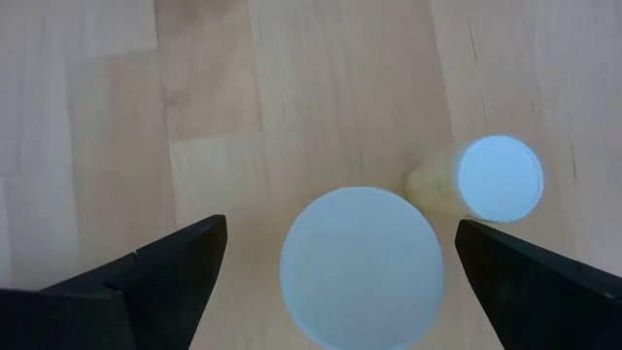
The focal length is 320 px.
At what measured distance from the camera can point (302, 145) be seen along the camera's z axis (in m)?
0.154

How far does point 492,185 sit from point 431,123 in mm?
70

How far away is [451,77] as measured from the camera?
0.515 feet

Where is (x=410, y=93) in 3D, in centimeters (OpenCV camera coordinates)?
(4.8, -4.2, 15.6)

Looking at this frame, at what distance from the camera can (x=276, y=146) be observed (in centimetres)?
15.4

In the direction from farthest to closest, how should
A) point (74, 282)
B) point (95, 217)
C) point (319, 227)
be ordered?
point (95, 217)
point (319, 227)
point (74, 282)

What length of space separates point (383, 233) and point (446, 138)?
0.092 m

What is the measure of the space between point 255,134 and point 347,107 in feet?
0.155

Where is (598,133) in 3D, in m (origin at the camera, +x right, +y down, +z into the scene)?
(0.142, -0.022, 0.156)

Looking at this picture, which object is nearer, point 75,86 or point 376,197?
point 376,197

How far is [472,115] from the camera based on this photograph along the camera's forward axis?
0.156 metres

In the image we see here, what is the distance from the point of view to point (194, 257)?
0.277 feet

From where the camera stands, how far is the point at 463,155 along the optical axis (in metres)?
0.095

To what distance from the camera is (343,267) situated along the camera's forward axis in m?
0.082

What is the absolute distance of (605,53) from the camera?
0.158m

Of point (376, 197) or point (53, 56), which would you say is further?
point (53, 56)

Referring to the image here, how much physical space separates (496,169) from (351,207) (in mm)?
45
